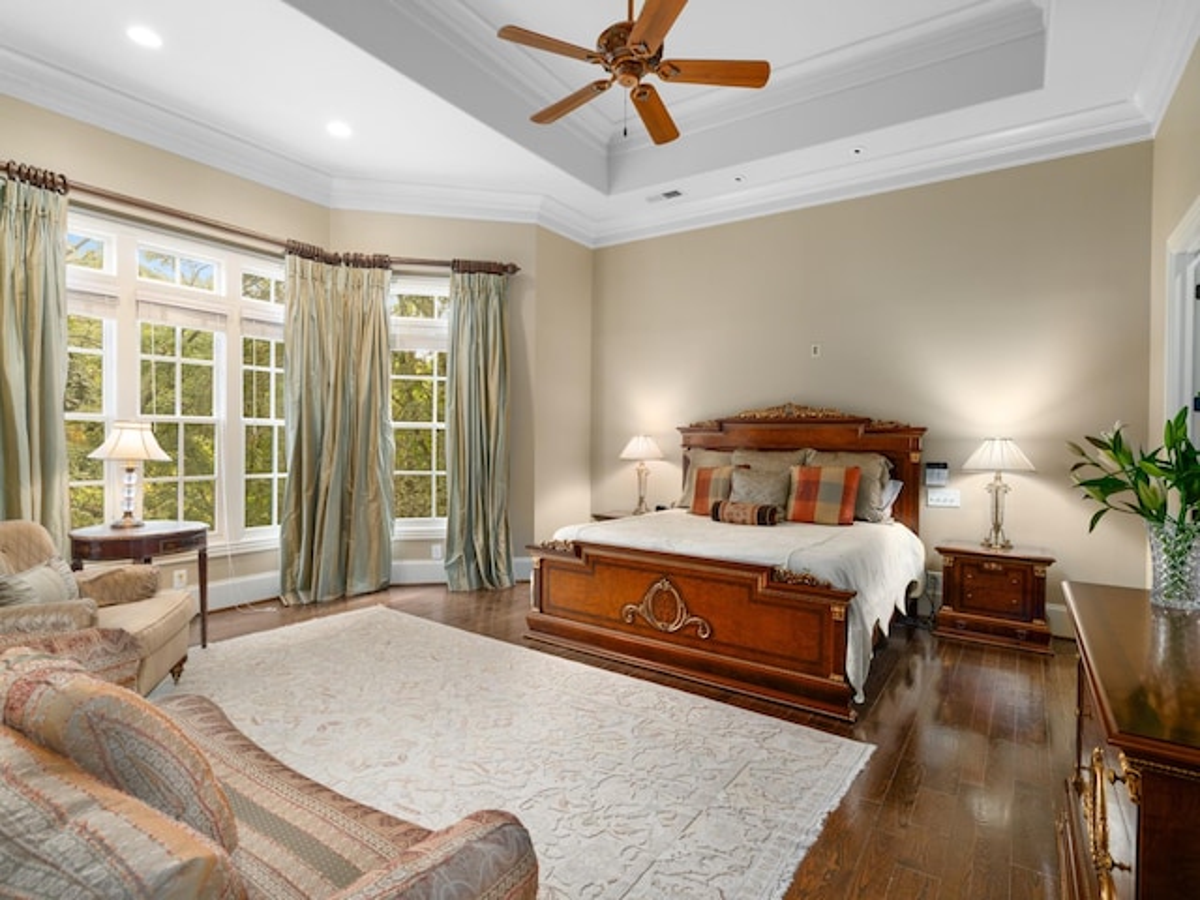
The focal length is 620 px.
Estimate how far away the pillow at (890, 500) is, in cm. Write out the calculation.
Opposite edges: (898, 479), (882, 521)
True size ≈ 31.1 cm
Apparent size = √((898 - 882)² + (521 - 479)²) = 45 px
Depth = focal length · true size / apparent size = 620 · 31.1 / 45 = 428.5 cm
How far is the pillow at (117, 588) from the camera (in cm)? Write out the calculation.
Opposite edges: (78, 590), (159, 577)
True size ≈ 39.1 cm
Apparent size = √((159 - 78)² + (590 - 577)²) = 82 px
Depth = focal length · true size / apparent size = 620 · 39.1 / 82 = 295.6 cm
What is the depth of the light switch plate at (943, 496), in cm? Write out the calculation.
Opposite edges: (926, 497), (961, 497)
True size ≈ 24.2 cm
Apparent size = 961 - 926 = 35 px
Depth = focal length · true size / apparent size = 620 · 24.2 / 35 = 428.7 cm
